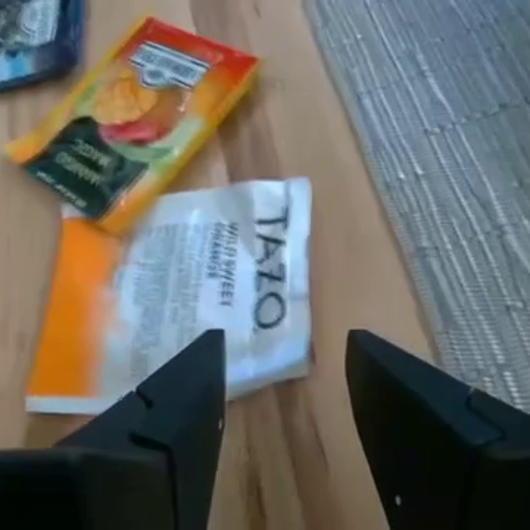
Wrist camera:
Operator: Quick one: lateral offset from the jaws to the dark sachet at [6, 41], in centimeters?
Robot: My estimate is 10.9 cm to the left.
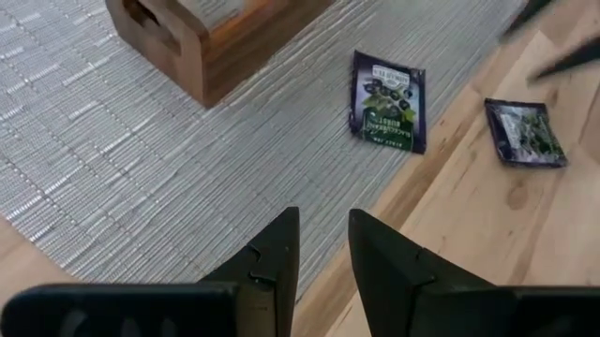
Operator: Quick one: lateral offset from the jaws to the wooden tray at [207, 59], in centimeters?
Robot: My estimate is 6.0 cm to the left.
